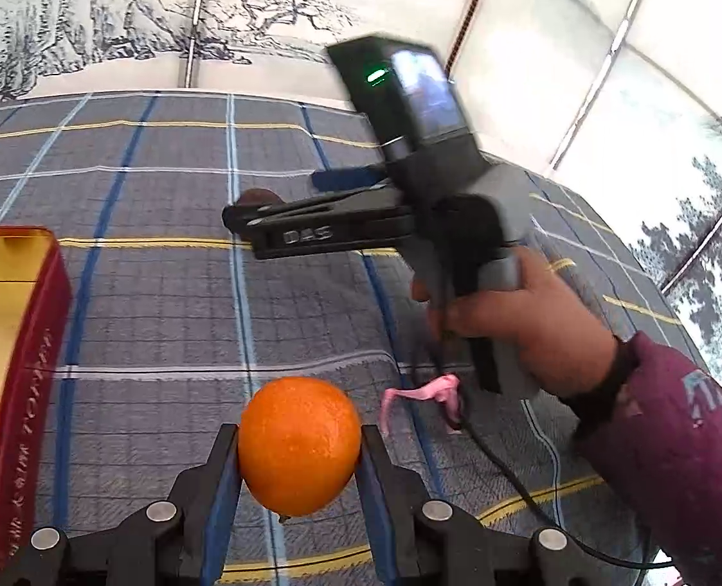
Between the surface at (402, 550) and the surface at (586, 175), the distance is 127 centimeters.
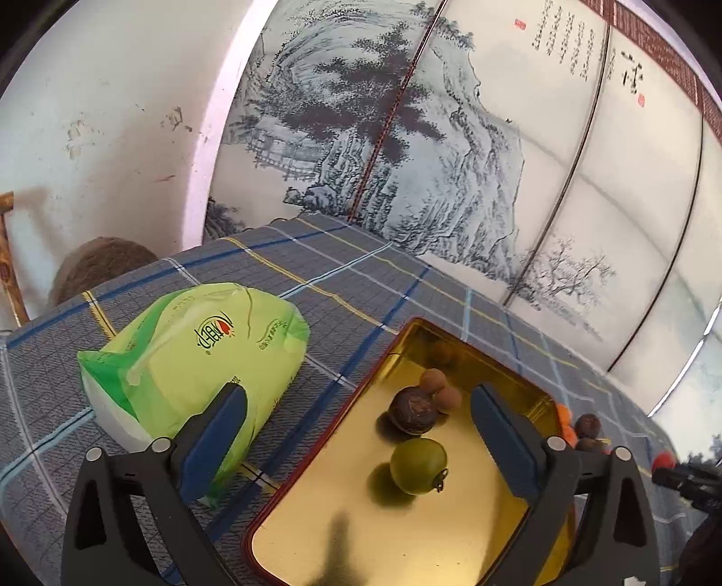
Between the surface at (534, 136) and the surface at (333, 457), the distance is 77 centimeters.
